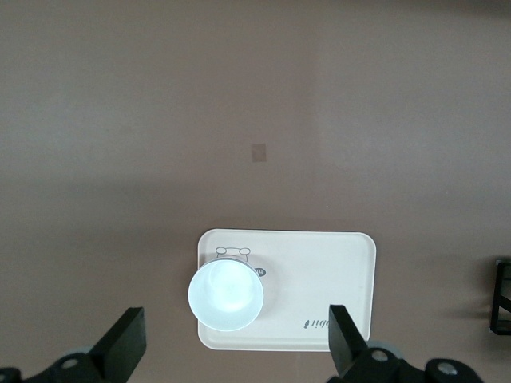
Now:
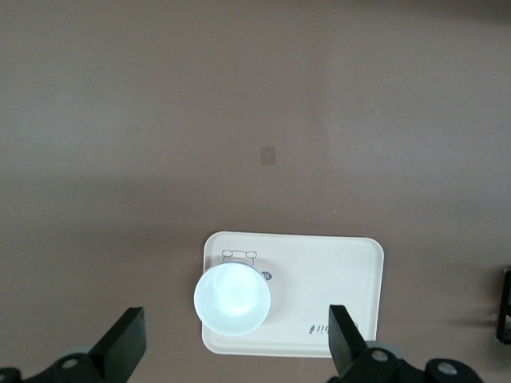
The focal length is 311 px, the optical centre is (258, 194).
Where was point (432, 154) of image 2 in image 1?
[422, 148]
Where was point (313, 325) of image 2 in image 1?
[308, 320]
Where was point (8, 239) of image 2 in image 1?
[5, 241]
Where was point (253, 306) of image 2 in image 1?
[247, 301]
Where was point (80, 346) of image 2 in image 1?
[80, 346]
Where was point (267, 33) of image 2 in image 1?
[255, 32]
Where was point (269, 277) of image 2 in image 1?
[263, 273]
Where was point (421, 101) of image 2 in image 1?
[410, 96]
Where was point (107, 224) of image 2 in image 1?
[102, 224]
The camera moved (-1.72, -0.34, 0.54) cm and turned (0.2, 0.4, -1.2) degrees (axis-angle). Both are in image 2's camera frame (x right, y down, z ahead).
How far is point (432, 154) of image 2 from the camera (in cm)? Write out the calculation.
Match in image 1: (422, 148)
Lens distortion: small
Without the rotation = (422, 148) rotated by (-0.2, -0.4, 1.2) degrees = (420, 153)
Disparity in x = 420 − 432 = -12 px
Pixels from centre = 420 − 258 = 162 px
Depth = (focal length × move right − pixels from centre × move ahead) / disparity = (311 × (-1.72) − 162 × 0.54) / (-12) = (-534.92 − 87.48) / (-12) = -622.4 / (-12) = 51.9 cm
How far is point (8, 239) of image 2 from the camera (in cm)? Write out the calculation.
Match in image 1: (5, 241)
Lens distortion: small
Without the rotation = (5, 241) rotated by (-0.2, -0.4, 1.2) degrees = (0, 237)
Disparity in x = 0 − 8 = -8 px, too small to triangulate
Estimated depth ≈ 52.2 cm
